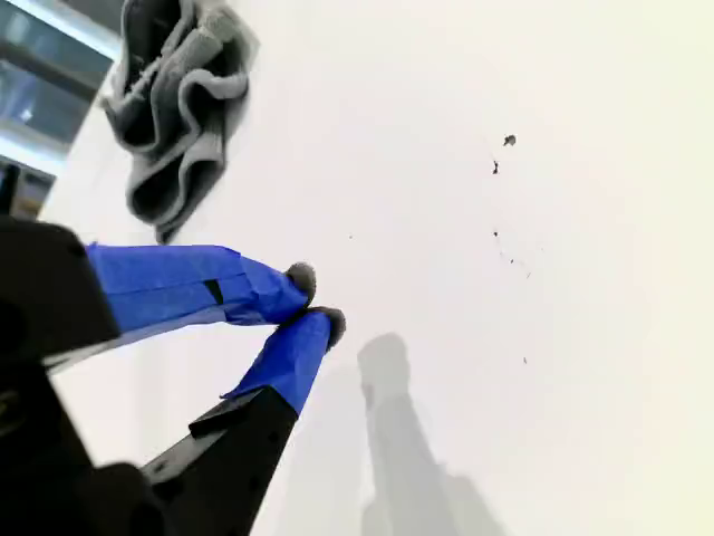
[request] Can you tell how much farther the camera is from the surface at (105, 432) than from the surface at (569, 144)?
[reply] about 16.7 centimeters
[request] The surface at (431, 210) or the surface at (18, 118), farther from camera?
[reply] the surface at (18, 118)
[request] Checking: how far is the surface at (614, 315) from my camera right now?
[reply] about 10.9 centimeters
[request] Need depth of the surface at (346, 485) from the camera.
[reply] about 15.4 centimeters
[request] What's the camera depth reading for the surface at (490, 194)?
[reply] about 14.3 centimeters
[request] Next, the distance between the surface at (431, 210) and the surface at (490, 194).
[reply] about 2.2 centimeters
